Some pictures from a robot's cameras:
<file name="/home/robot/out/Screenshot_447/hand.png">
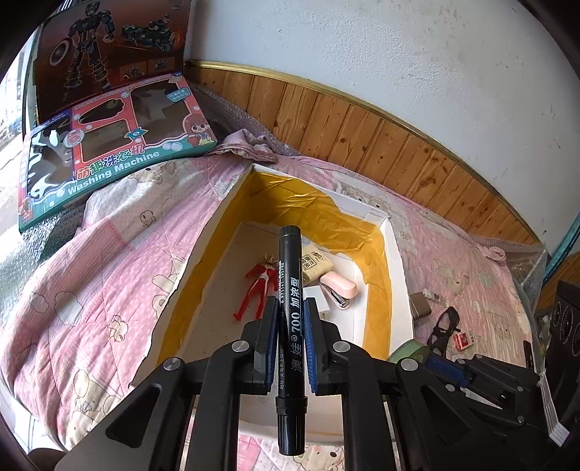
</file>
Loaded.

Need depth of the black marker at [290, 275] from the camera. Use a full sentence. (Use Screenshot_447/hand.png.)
Measured from the camera, the black marker at [290, 275] is 12 centimetres away.
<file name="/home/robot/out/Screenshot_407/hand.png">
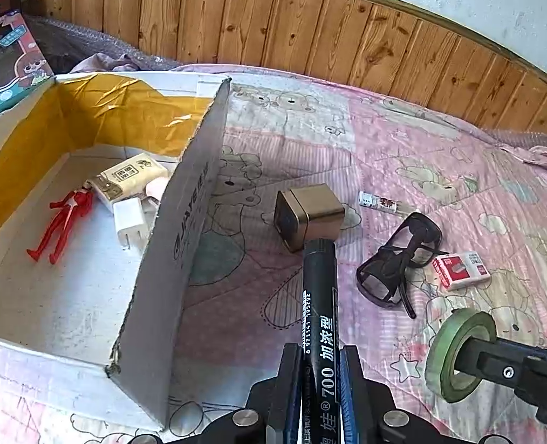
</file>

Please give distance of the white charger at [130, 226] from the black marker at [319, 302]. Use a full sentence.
Measured point to point, the white charger at [130, 226] and the black marker at [319, 302] are 23 centimetres apart.
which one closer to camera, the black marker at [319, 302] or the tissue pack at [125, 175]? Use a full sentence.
For the black marker at [319, 302] versus the tissue pack at [125, 175], closer to the camera is the black marker.
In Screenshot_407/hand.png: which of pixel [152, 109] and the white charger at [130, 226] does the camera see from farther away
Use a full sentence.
Given pixel [152, 109] and the white charger at [130, 226], the farther one from the lens is pixel [152, 109].
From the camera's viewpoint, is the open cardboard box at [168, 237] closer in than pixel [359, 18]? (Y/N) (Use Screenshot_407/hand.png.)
Y
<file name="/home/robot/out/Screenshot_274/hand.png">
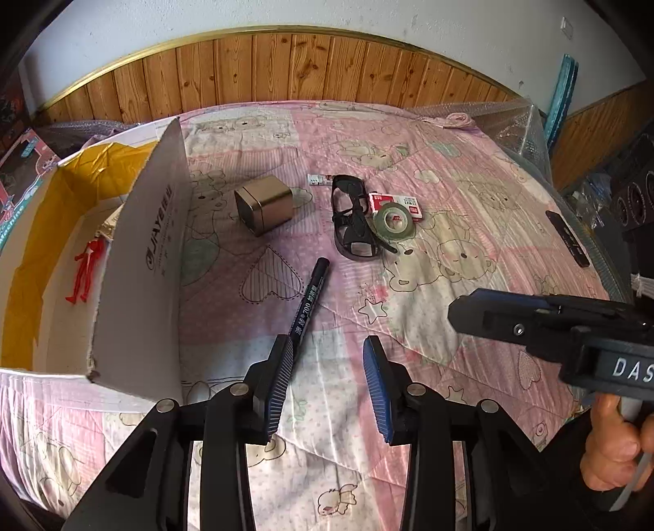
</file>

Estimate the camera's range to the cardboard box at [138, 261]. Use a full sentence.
The cardboard box at [138, 261] is at a depth of 14 centimetres.
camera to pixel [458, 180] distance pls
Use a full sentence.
In this image, the depth of pixel [458, 180] is roughly 42 centimetres.
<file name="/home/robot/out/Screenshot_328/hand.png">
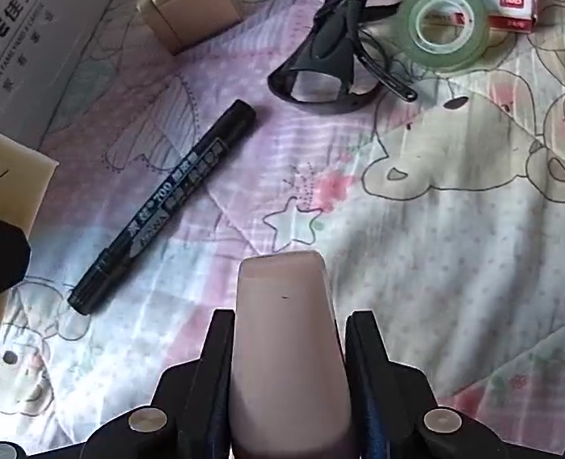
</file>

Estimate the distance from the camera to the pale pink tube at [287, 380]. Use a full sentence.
Relative to the camera, the pale pink tube at [287, 380] sits at a depth of 9 centimetres.
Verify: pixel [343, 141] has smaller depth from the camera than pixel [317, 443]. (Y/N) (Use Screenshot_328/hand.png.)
N
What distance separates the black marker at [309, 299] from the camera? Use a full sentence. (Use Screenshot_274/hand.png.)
The black marker at [309, 299] appears at a camera distance of 23 centimetres.
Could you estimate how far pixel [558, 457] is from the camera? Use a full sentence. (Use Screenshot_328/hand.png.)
Seen from the camera, pixel [558, 457] lies at a depth of 7 centimetres.
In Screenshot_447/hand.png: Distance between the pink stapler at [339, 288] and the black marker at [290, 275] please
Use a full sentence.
The estimated distance from the black marker at [290, 275] to the pink stapler at [339, 288] is 21 centimetres.
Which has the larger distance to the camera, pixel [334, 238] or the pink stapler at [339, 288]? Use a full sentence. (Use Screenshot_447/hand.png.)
For pixel [334, 238] versus the pink stapler at [339, 288], the deeper object is pixel [334, 238].
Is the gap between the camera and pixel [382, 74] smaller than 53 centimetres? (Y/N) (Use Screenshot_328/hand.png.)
Y
